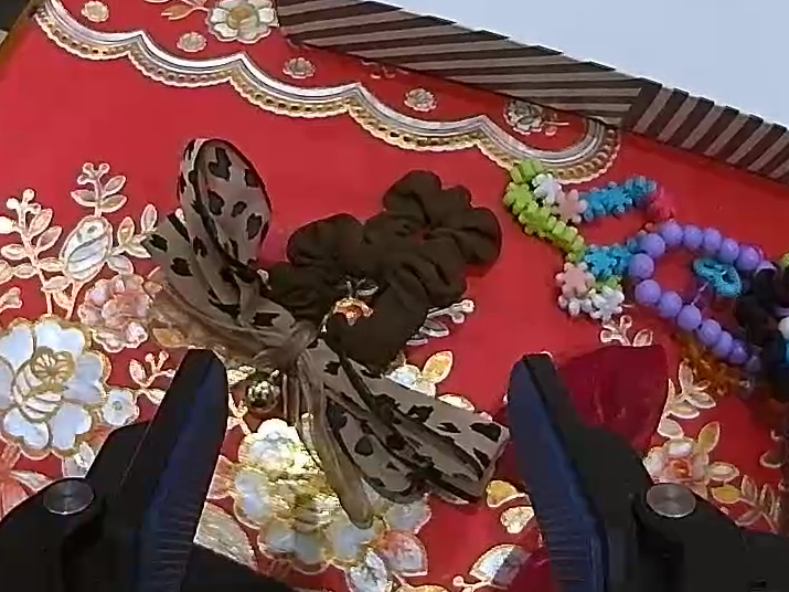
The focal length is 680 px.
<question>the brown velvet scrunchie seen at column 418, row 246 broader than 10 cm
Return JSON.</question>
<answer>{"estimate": false}</answer>
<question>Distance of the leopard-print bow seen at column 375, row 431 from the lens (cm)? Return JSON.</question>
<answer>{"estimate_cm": 20.4}</answer>
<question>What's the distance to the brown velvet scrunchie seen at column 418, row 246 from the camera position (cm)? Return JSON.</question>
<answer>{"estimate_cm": 22.3}</answer>
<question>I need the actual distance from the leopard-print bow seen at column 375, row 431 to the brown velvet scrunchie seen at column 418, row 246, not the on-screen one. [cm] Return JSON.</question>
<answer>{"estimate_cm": 6.1}</answer>
